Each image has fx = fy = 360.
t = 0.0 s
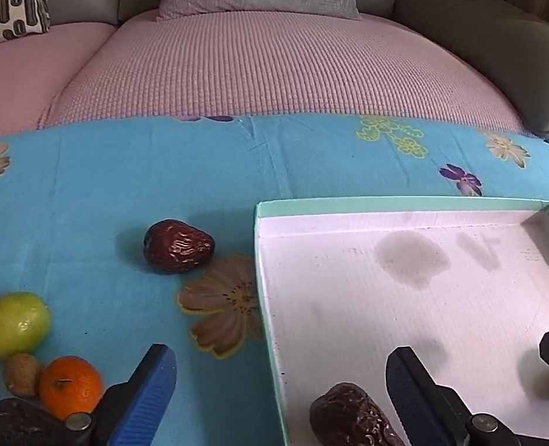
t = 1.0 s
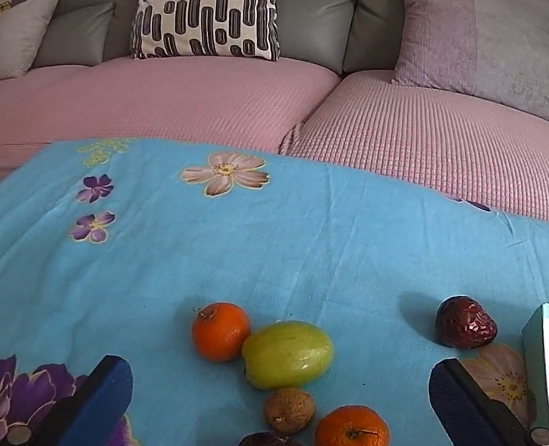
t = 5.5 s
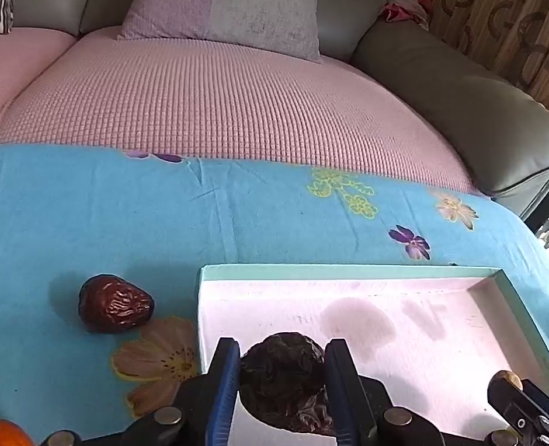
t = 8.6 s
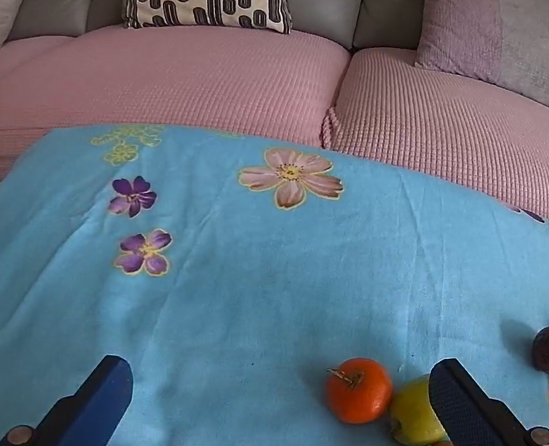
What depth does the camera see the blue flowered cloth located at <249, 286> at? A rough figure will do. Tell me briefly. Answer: Roughly 23cm.
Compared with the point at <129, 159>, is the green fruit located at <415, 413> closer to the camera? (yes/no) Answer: Yes
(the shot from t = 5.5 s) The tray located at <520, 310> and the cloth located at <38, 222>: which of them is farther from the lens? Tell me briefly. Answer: Farther: the tray
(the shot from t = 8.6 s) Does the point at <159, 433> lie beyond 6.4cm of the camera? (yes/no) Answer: Yes
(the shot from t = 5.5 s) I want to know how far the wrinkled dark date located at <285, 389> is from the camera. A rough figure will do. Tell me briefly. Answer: About 11cm from the camera.
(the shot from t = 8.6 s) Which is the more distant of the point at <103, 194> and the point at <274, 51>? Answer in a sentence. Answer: The point at <274, 51>, it's more distant.
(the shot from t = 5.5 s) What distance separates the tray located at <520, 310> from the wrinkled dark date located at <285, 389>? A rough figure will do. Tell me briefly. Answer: 29cm
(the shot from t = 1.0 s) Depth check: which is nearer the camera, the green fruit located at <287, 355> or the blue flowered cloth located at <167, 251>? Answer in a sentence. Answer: The green fruit is in front.
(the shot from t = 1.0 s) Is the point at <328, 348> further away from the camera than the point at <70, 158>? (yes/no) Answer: No
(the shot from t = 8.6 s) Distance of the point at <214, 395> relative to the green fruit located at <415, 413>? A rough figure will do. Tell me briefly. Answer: Best guess: 11cm.
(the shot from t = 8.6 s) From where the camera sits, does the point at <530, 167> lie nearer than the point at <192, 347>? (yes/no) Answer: No
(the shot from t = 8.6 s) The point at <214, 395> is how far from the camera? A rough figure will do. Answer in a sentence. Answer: The depth is 17cm.
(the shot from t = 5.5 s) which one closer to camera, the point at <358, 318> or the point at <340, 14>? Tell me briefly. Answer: The point at <358, 318>, by the look of it.
